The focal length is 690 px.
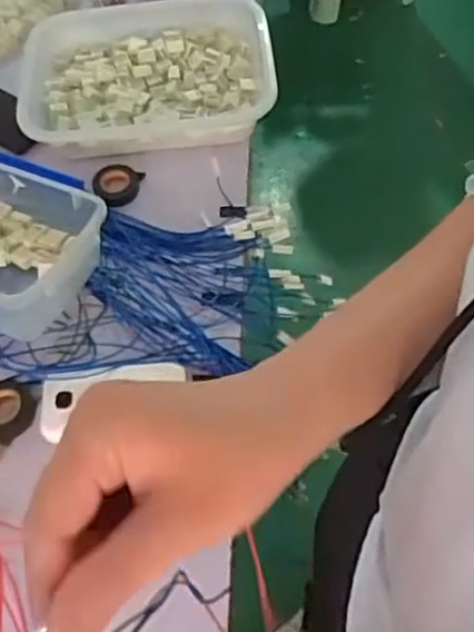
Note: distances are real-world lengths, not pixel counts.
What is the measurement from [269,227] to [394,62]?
4.479 ft

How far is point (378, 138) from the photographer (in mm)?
1873

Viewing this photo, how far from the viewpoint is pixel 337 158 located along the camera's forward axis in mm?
1819

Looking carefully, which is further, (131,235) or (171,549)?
(131,235)

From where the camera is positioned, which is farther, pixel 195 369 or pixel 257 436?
pixel 195 369

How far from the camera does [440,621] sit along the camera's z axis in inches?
10.88

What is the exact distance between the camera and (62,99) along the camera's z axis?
0.852 meters

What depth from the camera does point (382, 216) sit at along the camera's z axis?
1773mm

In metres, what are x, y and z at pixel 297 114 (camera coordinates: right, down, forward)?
(0.159, -0.537, 1.781)

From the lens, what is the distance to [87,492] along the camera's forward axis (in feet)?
0.810

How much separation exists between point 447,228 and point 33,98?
65.9 centimetres

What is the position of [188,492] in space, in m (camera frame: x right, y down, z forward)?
(-0.018, 0.061, 0.255)

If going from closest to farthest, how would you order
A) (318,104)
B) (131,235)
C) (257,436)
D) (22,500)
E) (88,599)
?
(88,599)
(257,436)
(22,500)
(131,235)
(318,104)

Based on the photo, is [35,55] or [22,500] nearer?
[22,500]

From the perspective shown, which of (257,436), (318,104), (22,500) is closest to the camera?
(257,436)

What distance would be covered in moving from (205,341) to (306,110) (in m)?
1.219

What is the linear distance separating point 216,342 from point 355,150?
1.242m

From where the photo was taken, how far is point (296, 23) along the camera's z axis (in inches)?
77.22

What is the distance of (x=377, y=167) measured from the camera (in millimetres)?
1851

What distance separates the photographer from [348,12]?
6.449 feet

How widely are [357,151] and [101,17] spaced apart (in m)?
1.072

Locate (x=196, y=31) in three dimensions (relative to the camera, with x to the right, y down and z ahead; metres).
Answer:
(-0.055, -0.388, 0.899)

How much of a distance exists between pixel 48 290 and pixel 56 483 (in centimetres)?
44.6
